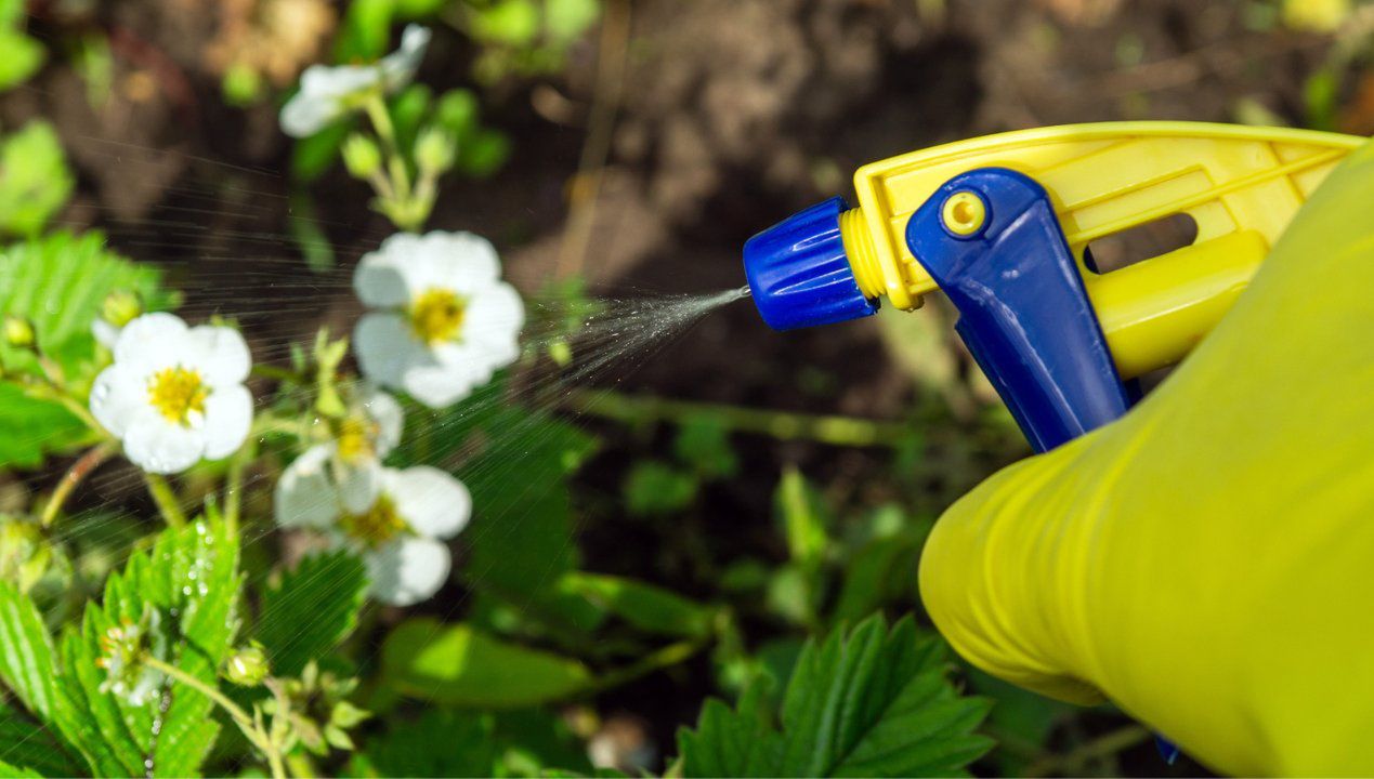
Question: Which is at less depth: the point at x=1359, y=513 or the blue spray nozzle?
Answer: the point at x=1359, y=513

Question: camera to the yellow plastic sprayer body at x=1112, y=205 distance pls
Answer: 0.233 m

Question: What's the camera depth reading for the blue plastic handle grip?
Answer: 0.229 m

